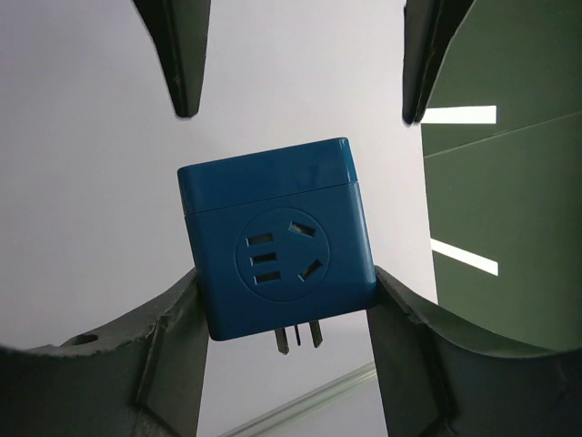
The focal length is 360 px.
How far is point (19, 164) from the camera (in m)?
0.535
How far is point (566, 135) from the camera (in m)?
1.977
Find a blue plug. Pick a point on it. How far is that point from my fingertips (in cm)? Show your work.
Where the fingertips would meet: at (290, 268), depth ≈ 14.9 cm
Blue plug: at (275, 223), depth ≈ 11.1 cm
Forward = object depth − fingertip depth = 11.1 − 14.9 = -3.8 cm
Right of the fingertips ≈ -0.4 cm
Down from the fingertips ≈ -1.9 cm
Straight-line distance = √(forward² + right² + down²) = √((-3.8)² + (-0.4)² + (-1.9)²) = 4.3 cm
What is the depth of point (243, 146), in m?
0.640
